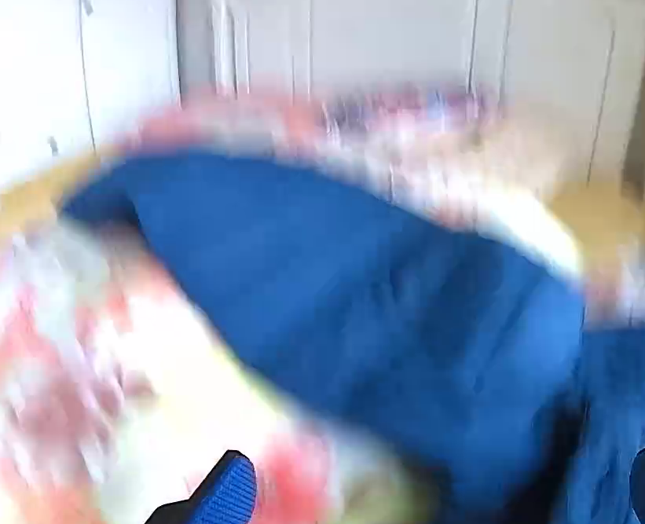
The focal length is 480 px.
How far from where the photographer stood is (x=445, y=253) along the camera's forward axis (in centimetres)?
28.0

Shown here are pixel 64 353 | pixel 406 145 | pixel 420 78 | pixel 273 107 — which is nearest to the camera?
pixel 64 353

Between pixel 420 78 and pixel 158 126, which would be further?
pixel 158 126

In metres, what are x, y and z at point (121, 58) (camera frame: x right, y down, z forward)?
(-0.895, -0.864, 1.816)

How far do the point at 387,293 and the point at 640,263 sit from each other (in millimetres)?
592

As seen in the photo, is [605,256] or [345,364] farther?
[605,256]

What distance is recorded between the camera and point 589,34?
80.0cm

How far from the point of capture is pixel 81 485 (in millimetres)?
199

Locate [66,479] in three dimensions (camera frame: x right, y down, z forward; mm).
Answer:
(-133, 98, 198)

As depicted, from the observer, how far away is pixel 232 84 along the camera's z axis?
5.605 feet

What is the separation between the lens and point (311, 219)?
32.3 cm

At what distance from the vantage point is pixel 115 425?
0.222 meters

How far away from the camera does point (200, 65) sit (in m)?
1.849

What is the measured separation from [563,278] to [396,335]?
10.0 centimetres

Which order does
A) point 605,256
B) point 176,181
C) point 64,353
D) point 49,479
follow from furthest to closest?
1. point 605,256
2. point 176,181
3. point 64,353
4. point 49,479

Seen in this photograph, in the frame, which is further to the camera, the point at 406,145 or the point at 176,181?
the point at 406,145

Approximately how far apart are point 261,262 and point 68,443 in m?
0.153

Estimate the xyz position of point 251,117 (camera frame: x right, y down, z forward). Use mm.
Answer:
(-202, -387, 1263)

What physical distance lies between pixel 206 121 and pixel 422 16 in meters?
0.628

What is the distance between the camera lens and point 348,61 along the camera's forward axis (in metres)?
1.283

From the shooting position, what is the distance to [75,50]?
5.432 feet

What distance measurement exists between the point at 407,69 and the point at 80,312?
1.079m

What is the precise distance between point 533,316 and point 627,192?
823mm
